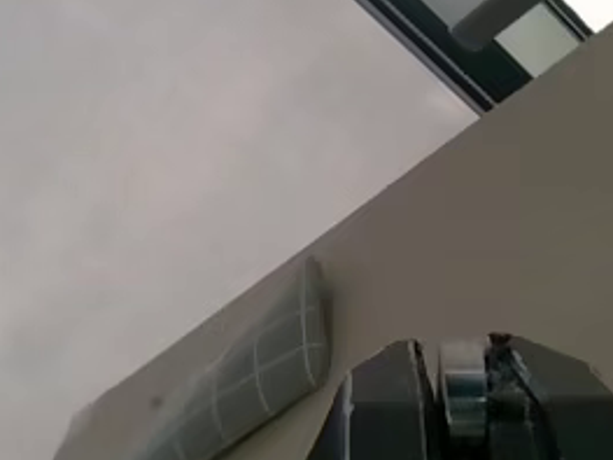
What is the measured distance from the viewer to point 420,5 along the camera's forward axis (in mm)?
793

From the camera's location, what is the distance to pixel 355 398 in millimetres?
79

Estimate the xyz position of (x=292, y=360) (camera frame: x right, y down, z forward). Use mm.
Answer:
(-9, 86, 599)

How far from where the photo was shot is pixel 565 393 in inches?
2.97

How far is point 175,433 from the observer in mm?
648

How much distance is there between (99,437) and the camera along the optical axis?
859mm

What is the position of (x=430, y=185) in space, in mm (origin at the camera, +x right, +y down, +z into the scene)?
(86, -30, 641)

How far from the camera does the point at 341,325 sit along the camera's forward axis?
61.7cm

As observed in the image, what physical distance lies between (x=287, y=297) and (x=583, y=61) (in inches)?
9.94

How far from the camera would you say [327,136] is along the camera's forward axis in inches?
36.69

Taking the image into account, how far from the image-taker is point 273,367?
0.606 m

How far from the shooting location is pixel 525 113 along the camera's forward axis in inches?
23.43

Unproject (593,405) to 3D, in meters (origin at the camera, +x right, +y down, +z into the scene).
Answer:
(0.023, 0.014, 0.073)
